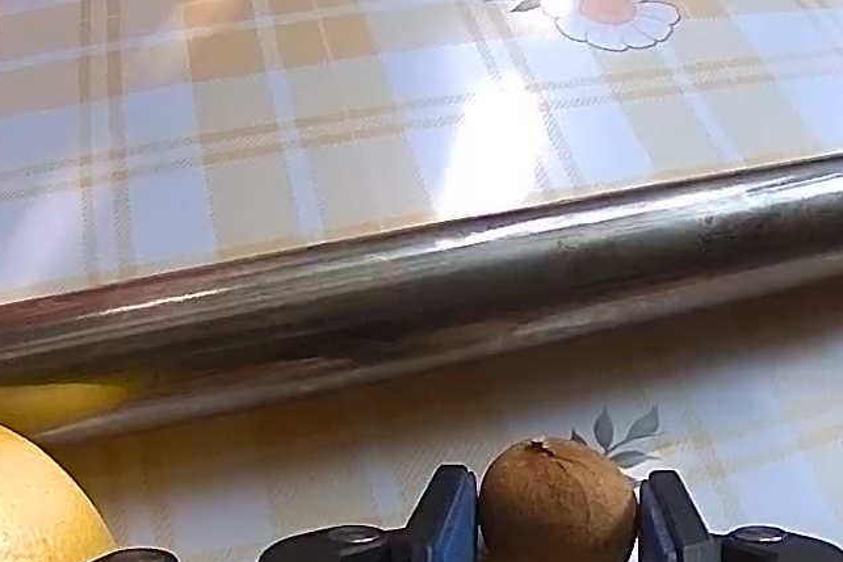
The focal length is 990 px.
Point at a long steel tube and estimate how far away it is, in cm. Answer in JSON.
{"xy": [303, 321], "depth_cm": 16.8}
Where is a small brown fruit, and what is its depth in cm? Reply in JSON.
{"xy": [558, 504], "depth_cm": 14.8}
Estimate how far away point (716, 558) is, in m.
0.113
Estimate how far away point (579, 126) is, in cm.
24.5
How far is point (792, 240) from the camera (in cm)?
20.3
